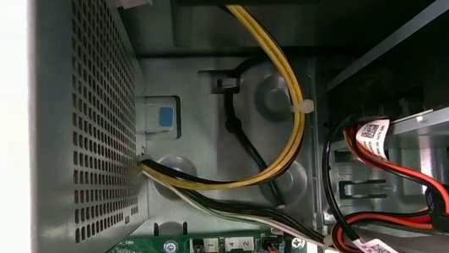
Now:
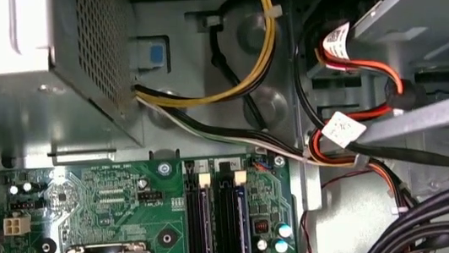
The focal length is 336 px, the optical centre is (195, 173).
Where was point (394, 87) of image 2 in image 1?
[440, 203]
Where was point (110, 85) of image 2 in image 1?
[113, 205]
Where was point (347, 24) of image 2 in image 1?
[386, 120]
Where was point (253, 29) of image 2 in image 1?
[272, 91]
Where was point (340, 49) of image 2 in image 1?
[377, 147]
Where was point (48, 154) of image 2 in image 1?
hidden
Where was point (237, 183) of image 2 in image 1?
out of view
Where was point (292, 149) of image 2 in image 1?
[311, 233]
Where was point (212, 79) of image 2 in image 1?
[225, 143]
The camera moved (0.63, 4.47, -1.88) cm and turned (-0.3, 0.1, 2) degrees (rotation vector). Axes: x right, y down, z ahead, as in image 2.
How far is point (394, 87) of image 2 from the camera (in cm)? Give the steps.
In image 1: (440, 203)
Lens distortion: small
Without the rotation = (440, 203) rotated by (0.3, -0.1, -2) degrees = (440, 193)
Disparity in y = 193 − 87 = 106 px
Pixels from centre = 193 − 173 = 20 px
Depth = (focal length × move down − pixels from centre × move ahead) ÷ disparity = (336 × 4.47 − 20 × (-1.88)) ÷ 106 = (1501.92 − (-37.6)) ÷ 106 = 1539.52 ÷ 106 = 14.5 cm
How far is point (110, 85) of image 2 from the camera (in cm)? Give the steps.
In image 1: (113, 205)
Lens distortion: small
Without the rotation = (113, 205) rotated by (0.3, -0.1, -2) degrees = (114, 206)
Disparity in y = 206 − 85 = 121 px
Pixels from centre = 206 − 173 = 33 px
Depth = (focal length × move down − pixels from centre × move ahead) ÷ disparity = (336 × 4.47 − 33 × (-1.88)) ÷ 121 = (1501.92 − (-62.04)) ÷ 121 = 1563.96 ÷ 121 = 12.9 cm
